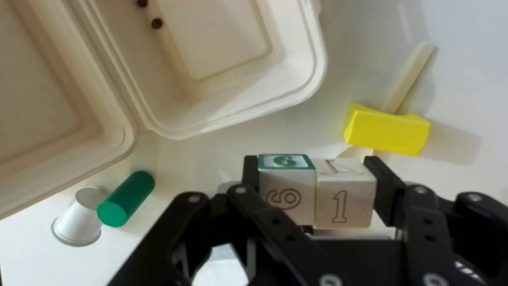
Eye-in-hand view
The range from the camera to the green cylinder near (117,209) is 266 mm.
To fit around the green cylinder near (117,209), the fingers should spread 28 mm.
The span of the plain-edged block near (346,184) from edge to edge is 30 mm.
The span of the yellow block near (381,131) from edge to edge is 30 mm.
